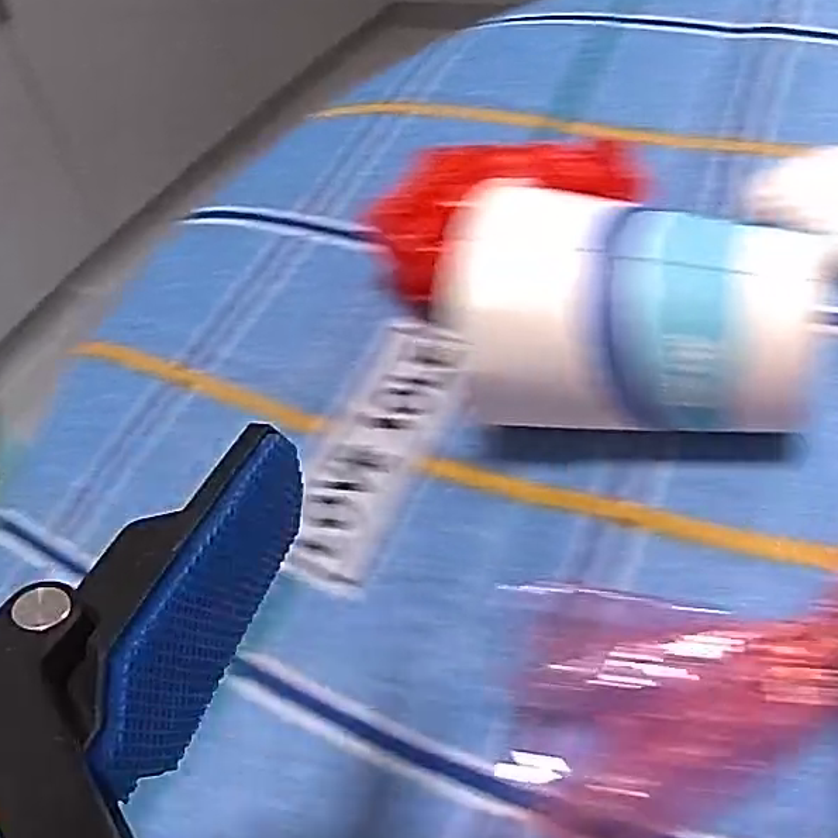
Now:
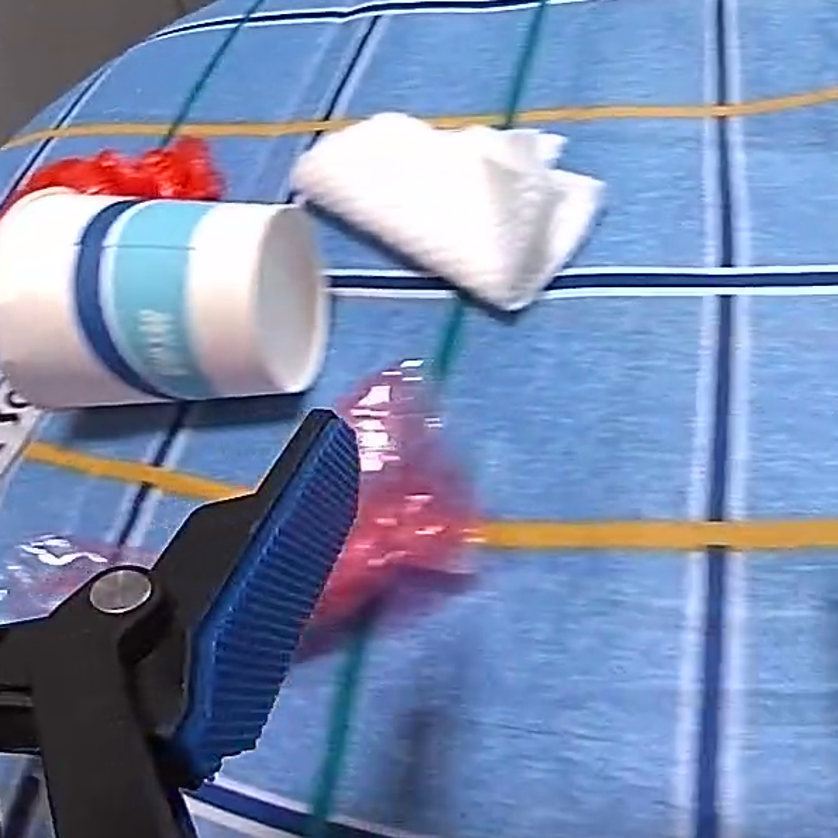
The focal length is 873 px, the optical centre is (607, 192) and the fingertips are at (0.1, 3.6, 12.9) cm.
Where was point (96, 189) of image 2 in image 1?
[538, 185]
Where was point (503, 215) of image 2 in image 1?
out of view
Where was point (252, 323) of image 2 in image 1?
[801, 360]
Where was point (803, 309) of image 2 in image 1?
out of view
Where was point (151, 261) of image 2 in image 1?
[700, 282]
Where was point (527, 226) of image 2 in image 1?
out of view
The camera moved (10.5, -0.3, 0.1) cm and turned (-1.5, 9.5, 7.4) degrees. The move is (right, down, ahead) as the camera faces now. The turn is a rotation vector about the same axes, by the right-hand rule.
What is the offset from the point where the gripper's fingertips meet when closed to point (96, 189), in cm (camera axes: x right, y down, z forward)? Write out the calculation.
Match in image 1: (538, 185)
Lens distortion: too large to triangulate
Depth ≈ 25.6 cm
Right of the camera ≈ -17.1 cm
Down from the camera ≈ -0.1 cm
Offset = (right, down, depth) - fingertips = (-17.1, -0.1, 25.6) - (0.1, 3.6, 12.9) = (-17.2, -3.7, 12.7) cm
Between the fingers? no
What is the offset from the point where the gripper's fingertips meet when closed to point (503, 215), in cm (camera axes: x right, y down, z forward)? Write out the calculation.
Match in image 1: out of view, so can't triangulate
Depth ≈ 24.2 cm
Right of the camera = (x - centre x) · depth / focal length = (503 - 607) · 24.2 / 873 = -2.9 cm
Down from the camera = (y - centre y) · depth / focal length = (215 - 192) · 24.2 / 873 = 0.6 cm
Offset = (right, down, depth) - fingertips = (-2.9, 0.6, 24.2) - (0.1, 3.6, 12.9) = (-3.0, -3.0, 11.3) cm
Between the fingers? no
